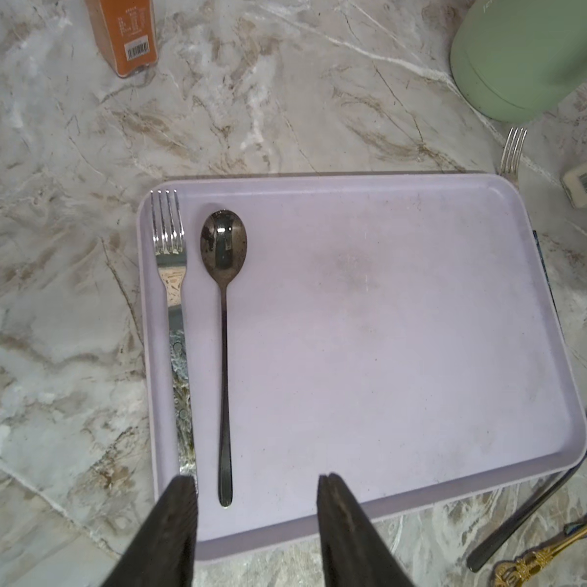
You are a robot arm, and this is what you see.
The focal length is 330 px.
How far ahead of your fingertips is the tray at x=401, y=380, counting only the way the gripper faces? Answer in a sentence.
That'd be 0.159 metres.
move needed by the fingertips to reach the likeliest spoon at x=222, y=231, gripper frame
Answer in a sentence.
Move the gripper 0.031 metres to the left, 0.017 metres up and 0.190 metres forward.
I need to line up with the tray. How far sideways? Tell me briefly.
About 0.119 metres to the right, I think.
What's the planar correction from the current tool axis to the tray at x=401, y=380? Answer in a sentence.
To center the tray at x=401, y=380 on the tool axis, the gripper moves 0.119 metres to the right and 0.095 metres down.
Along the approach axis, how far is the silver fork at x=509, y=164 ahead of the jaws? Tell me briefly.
Close to 0.320 metres.
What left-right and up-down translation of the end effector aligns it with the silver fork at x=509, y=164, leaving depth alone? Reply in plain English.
Needs 0.270 metres to the right and 0.051 metres up to point at the silver fork at x=509, y=164.
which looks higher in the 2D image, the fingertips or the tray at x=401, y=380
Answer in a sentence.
The tray at x=401, y=380 is higher in the 2D image.
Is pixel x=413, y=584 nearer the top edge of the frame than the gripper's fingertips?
No.
